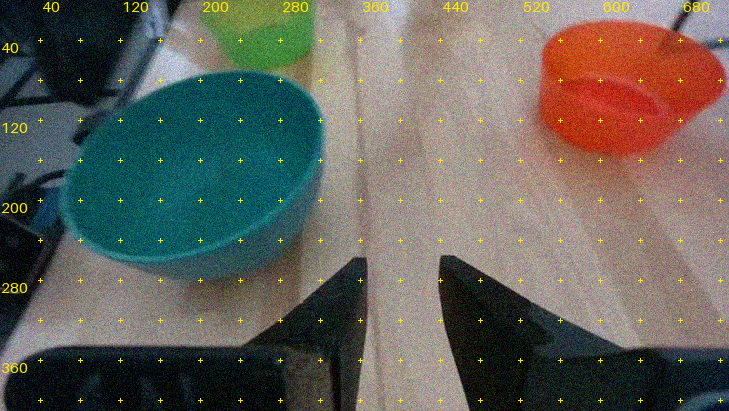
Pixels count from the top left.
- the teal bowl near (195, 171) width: 5.5 in.
